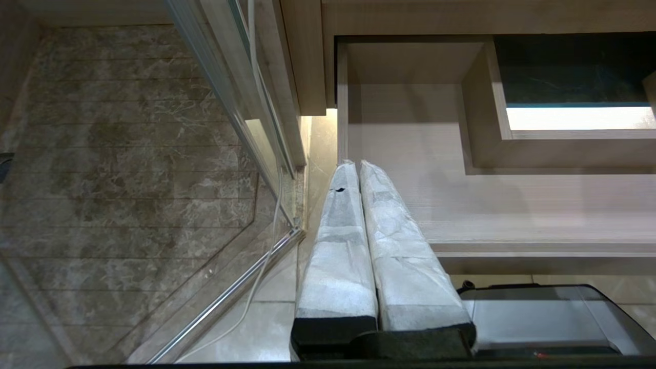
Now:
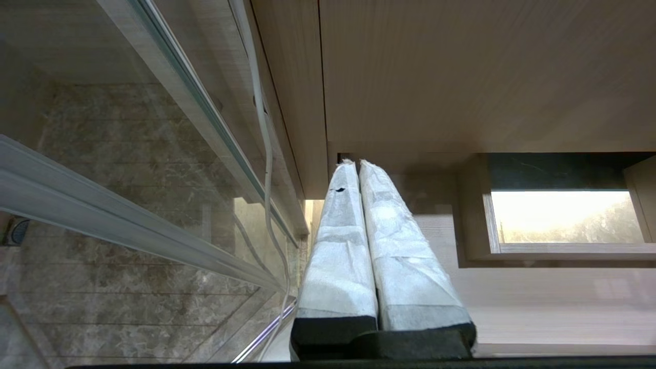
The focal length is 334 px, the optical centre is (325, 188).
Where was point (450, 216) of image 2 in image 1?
[456, 125]
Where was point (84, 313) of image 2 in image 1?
[67, 247]
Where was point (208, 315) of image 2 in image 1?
[198, 249]
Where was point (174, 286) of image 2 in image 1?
[163, 219]
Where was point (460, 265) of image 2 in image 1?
[467, 173]
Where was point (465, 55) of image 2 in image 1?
out of view
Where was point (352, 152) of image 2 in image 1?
[350, 33]
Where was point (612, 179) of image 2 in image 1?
[630, 93]
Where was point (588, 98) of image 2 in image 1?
out of view
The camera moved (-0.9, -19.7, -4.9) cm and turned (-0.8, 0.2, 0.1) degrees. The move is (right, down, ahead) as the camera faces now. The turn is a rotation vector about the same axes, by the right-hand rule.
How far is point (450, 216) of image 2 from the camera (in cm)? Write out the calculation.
Match in image 1: (456, 125)
Lens distortion: small
Corrected for the turn = (456, 125) rotated by (0.8, -0.2, -0.1) degrees = (455, 120)
Shift in y = 120 - 216 = -96 px
Pixels from centre = 120 - 188 = -68 px
Depth = (focal length * move down - pixels from centre * move ahead) / shift = (334 * (-19.7) - (-68) * (-4.9)) / (-96) = (-6579.8 - 333.2) / (-96) = -6913 / (-96) = 72.0 cm
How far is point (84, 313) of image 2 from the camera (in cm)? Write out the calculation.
Match in image 1: (67, 247)
Lens distortion: small
Corrected for the turn = (67, 247) rotated by (0.8, -0.2, -0.1) degrees = (66, 243)
Shift in y = 243 - 313 = -70 px
Pixels from centre = 243 - 188 = 55 px
Depth = (focal length * move down - pixels from centre * move ahead) / shift = (334 * (-19.7) - 55 * (-4.9)) / (-70) = (-6579.8 - (-269.5)) / (-70) = -6310.3 / (-70) = 90.1 cm
